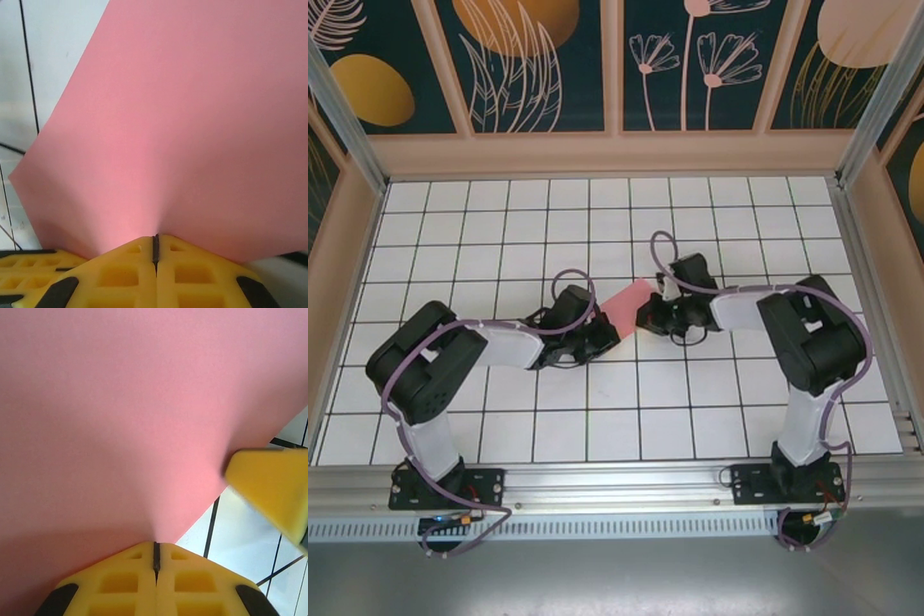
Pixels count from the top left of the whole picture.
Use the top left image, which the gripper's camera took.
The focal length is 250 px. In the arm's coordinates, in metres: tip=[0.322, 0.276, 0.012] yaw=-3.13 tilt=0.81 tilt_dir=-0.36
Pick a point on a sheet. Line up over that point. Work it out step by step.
Sheet: pixel (203, 128)
Going straight down, the gripper lands at: (162, 246)
Gap right in the image ≈ 0.018 m
Gap up in the image ≈ 0.046 m
Image right, in the arm's axes = (cos(yaw), sin(yaw)) = (cos(-3.13), sin(-3.13)) = (-1.000, -0.012)
Image up, in the arm's axes = (-sin(yaw), cos(yaw)) = (0.012, -1.000)
Move = gap right * image right + gap up * image up = 0.018 * (-1.000, -0.012) + 0.046 * (0.012, -1.000) = (-0.017, -0.046) m
Goal = tip + move = (0.322, 0.276) + (-0.017, -0.046) = (0.305, 0.230) m
Distance to move = sqrt((-0.017)^2 + (-0.046)^2) = 0.049 m
Lined up to begin with (within 0.02 m)? 0.049 >= 0.02, so no
